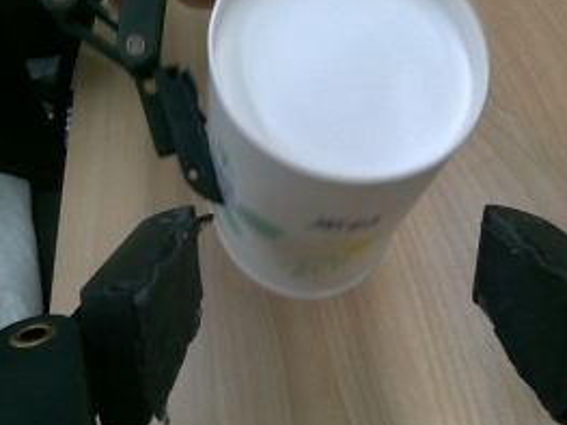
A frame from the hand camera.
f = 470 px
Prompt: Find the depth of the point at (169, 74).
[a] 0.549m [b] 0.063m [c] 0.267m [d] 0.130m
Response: [d]

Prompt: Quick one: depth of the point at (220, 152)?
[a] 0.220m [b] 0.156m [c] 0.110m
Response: [c]

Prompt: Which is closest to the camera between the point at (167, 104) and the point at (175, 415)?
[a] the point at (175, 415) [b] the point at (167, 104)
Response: [b]

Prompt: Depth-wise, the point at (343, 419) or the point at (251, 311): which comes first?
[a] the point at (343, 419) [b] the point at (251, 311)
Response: [a]

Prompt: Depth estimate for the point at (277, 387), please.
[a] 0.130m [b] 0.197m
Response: [b]

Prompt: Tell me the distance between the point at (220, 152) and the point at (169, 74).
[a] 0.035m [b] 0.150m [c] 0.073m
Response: [a]

